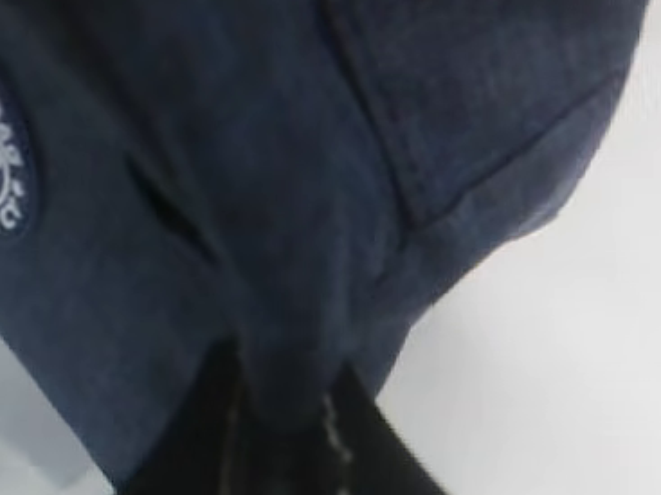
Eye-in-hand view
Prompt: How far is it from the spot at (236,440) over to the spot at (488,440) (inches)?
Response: 5.9 inches.

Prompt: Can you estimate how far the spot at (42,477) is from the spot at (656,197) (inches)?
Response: 7.2 inches.

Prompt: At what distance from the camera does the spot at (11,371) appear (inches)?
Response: 8.3 inches.

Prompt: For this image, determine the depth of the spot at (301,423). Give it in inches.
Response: 3.8 inches.

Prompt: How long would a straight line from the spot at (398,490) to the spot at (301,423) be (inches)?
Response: 0.6 inches.

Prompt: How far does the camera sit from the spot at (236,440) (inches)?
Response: 3.7 inches.

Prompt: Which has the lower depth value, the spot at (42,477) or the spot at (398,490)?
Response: The spot at (398,490).

